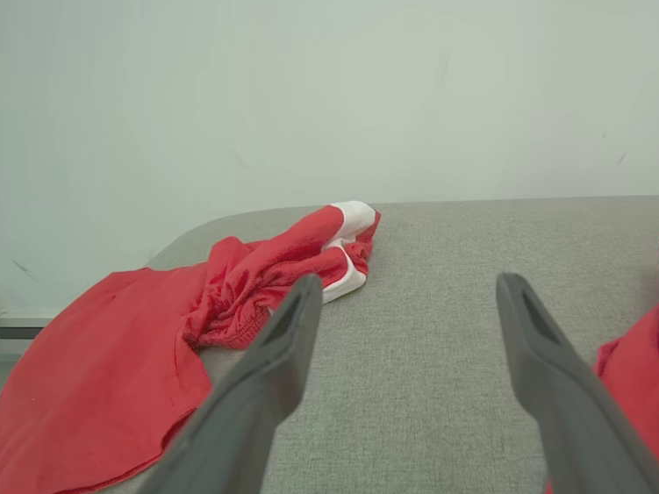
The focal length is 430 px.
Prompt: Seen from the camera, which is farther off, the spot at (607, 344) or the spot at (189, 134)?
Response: spot at (189, 134)

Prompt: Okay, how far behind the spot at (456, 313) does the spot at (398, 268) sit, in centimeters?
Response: 6.4

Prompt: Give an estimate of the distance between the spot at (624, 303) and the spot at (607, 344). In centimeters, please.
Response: 6.1

